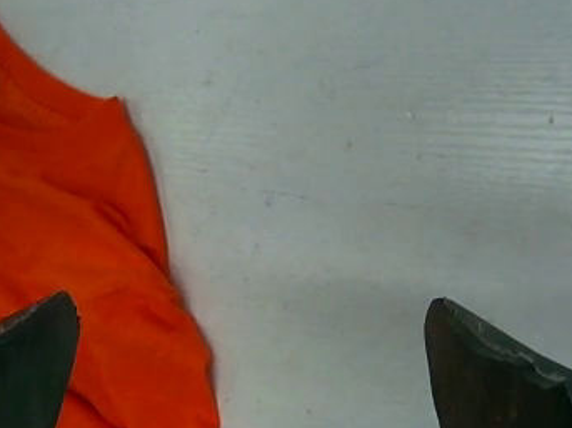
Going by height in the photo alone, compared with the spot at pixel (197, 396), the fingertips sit higher.
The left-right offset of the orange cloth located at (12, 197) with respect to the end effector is 15.0 cm left.
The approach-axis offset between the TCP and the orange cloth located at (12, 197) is 17.8 cm.
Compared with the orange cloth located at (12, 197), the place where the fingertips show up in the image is lower.
